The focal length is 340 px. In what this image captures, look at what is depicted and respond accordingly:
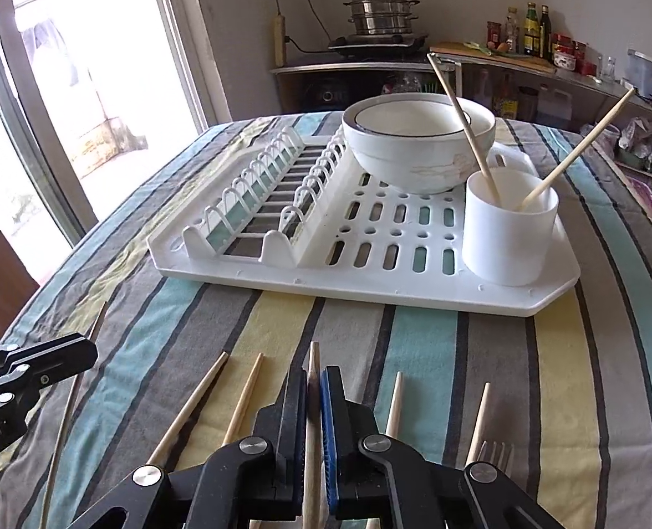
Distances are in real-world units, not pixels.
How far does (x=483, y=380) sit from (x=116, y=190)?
2.93 m

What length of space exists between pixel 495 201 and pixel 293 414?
0.21 m

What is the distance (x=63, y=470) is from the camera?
6.10 inches

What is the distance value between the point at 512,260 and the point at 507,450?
0.12m

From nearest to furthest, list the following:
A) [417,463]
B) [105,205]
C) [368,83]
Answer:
[417,463]
[368,83]
[105,205]

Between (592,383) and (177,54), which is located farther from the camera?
(177,54)

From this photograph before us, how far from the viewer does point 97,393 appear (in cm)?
20.5

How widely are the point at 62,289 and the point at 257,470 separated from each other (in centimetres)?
38.6

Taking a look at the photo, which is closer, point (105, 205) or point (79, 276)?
point (79, 276)

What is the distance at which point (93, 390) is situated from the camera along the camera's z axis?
8.19 inches

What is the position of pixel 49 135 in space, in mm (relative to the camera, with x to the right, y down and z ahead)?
(-759, -382, 667)

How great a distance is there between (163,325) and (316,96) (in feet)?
4.52

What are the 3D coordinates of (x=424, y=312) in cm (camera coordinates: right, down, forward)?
(6.8, 3.2, 22.5)

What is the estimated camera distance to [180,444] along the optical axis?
0.17 meters

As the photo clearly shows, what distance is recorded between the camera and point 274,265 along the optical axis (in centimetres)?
26.8

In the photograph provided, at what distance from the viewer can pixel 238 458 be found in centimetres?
6.8

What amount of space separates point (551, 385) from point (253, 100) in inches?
53.19

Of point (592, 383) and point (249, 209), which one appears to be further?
point (249, 209)

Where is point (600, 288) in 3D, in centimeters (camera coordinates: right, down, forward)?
(22.9, 1.4, 21.5)

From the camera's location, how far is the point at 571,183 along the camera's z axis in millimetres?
332

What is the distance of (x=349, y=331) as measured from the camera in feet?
0.73

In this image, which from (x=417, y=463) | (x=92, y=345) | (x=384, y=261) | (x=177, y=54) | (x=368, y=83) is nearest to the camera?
(x=417, y=463)

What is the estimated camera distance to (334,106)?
1362 millimetres
